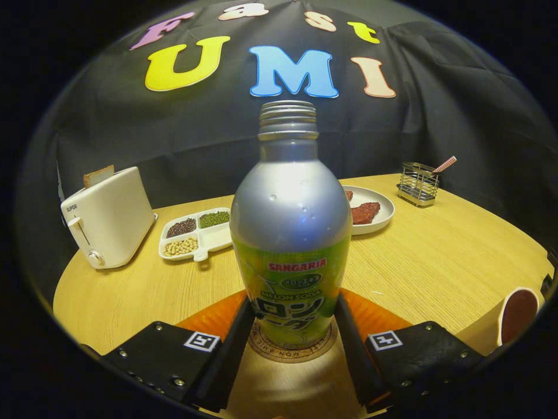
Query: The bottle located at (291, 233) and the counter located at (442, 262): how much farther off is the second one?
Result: Approximately 120 millimeters.
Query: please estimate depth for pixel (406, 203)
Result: Somewhere near 384 millimeters.
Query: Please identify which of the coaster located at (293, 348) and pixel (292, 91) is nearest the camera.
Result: The coaster located at (293, 348) is closest.
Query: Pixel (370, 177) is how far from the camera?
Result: Somewhere near 605 millimeters.
